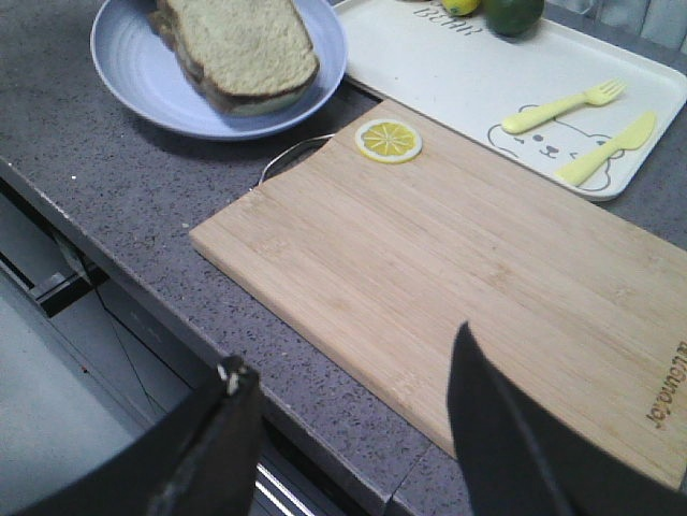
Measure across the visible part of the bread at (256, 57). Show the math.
Real span ≈ 12.4 cm
Endpoints: (177, 57), (317, 57)
Span in pixels = 317 − 177 = 140 px
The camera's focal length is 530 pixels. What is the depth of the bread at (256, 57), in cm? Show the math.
Depth = focal length × real span / span in pixels = 530 × 12.4 / 140 = 46.9 cm
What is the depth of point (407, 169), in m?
0.437
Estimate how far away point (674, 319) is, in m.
0.353
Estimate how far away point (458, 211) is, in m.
0.408
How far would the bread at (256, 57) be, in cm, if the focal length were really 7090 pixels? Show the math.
Depth = focal length × real span / span in pixels = 7090 × 12.4 / 140 = 628.0 cm
